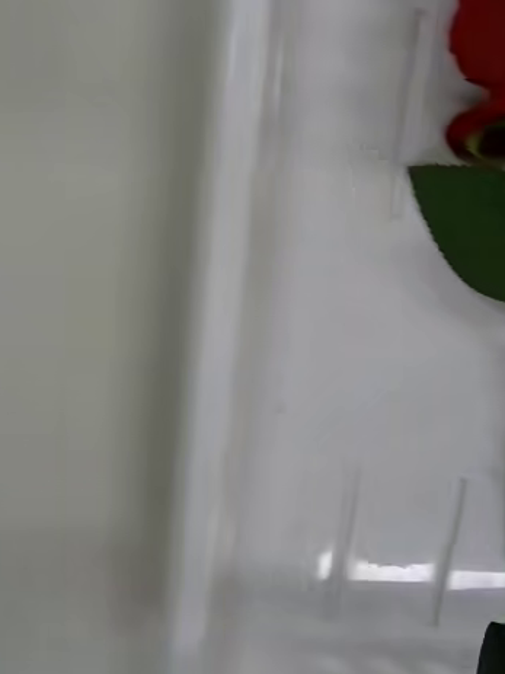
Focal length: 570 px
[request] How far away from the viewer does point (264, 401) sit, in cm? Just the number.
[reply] 23.9
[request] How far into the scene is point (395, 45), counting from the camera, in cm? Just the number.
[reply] 21.8
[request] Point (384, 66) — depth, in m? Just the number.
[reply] 0.219
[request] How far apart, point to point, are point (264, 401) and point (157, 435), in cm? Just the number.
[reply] 4.7
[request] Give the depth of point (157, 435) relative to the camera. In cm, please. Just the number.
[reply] 23.9
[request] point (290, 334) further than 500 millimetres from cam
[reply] no
